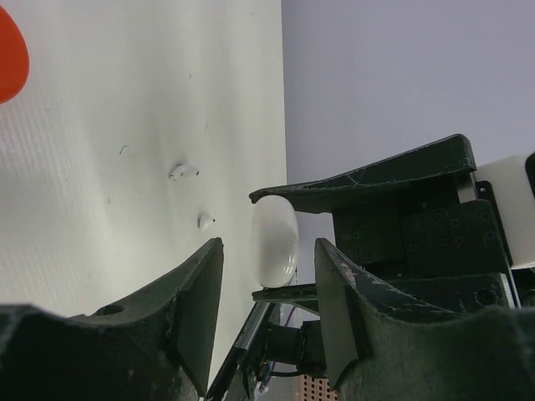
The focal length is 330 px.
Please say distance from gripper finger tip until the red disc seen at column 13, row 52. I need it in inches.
about 5.6in
